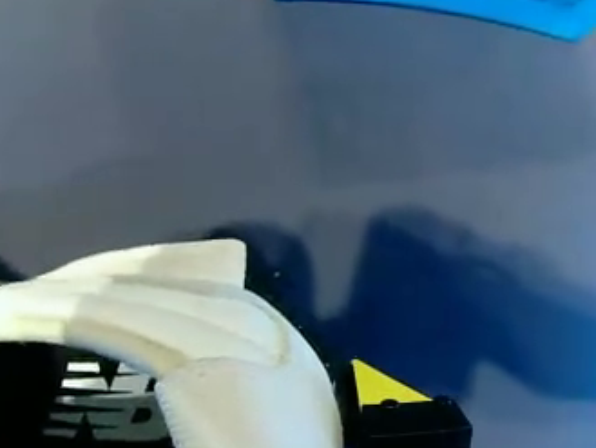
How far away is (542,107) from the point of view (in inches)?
11.34

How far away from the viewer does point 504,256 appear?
24.8 centimetres

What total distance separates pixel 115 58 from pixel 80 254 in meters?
0.122

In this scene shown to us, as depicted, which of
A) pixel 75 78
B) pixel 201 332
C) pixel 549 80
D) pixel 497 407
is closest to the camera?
pixel 201 332

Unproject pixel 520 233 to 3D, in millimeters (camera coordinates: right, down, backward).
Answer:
(169, 7, -256)

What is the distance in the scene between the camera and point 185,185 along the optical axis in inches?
8.07

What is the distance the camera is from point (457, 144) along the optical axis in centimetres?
25.4

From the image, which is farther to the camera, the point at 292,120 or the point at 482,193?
the point at 482,193

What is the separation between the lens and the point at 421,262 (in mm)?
231

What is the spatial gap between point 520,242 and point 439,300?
0.089m

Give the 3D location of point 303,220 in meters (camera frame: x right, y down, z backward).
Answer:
(0.003, -0.002, -0.217)

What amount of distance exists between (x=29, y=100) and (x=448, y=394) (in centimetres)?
33.1

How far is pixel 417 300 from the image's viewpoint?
0.742 ft

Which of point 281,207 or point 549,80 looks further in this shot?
point 549,80

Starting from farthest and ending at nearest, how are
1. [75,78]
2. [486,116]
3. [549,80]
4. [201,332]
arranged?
1. [549,80]
2. [486,116]
3. [75,78]
4. [201,332]

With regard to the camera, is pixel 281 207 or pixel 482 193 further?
pixel 482 193

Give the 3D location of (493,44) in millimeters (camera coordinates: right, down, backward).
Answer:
(175, -164, -285)

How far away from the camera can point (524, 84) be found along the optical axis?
0.941ft

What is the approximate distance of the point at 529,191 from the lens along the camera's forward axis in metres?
0.265

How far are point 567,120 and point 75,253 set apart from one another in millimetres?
419

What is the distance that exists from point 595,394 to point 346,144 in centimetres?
33.3

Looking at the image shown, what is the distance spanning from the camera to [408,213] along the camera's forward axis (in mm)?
235
